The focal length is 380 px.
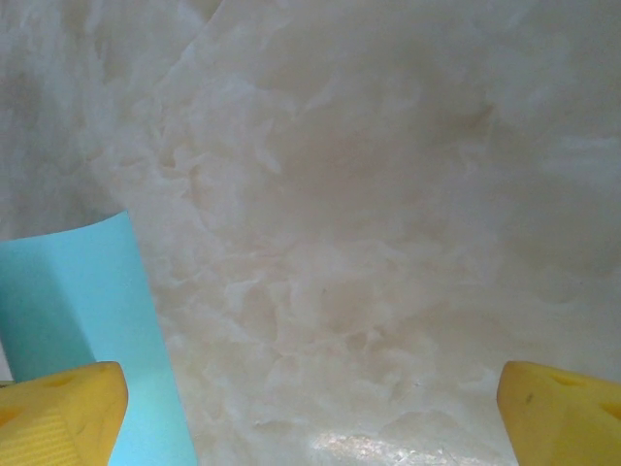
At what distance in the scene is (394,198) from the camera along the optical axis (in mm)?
143

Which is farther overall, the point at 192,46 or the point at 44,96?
the point at 44,96

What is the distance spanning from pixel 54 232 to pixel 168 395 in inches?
6.04

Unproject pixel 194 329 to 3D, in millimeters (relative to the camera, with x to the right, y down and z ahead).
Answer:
(-60, 48, 198)

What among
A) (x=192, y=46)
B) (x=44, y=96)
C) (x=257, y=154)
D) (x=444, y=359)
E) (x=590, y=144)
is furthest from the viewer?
(x=44, y=96)

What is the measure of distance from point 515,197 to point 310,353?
0.100 meters

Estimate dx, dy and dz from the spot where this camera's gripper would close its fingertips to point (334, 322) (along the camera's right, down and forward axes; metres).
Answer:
(0.009, 0.000, 0.063)

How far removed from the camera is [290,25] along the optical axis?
6.51 inches

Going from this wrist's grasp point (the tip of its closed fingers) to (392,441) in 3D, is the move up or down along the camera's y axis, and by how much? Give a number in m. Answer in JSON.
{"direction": "down", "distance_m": 0.042}

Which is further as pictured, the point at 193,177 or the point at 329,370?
the point at 193,177

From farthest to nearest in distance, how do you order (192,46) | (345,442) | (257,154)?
(192,46), (257,154), (345,442)

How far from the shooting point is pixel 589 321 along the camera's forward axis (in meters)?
0.112

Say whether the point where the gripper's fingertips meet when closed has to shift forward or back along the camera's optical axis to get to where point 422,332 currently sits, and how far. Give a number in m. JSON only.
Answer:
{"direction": "forward", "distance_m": 0.044}

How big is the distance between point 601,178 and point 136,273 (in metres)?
0.218

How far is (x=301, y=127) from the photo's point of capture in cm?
16.3

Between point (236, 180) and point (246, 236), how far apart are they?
2.8 centimetres

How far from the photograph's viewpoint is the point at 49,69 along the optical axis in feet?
0.896

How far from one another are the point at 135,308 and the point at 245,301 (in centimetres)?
7.4

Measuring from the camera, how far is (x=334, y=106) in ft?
0.508

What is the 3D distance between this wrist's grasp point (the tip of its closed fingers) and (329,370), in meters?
0.068

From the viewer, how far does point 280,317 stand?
170 millimetres

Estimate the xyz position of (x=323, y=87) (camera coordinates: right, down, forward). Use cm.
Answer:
(0.5, -6.2, 15.7)

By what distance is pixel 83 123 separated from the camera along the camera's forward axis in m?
0.250

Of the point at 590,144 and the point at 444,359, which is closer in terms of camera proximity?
the point at 590,144

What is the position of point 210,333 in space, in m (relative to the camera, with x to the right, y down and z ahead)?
(-0.051, 0.049, 0.193)

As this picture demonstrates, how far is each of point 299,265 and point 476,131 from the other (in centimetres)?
8.6

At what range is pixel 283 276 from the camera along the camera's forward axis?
0.553 ft
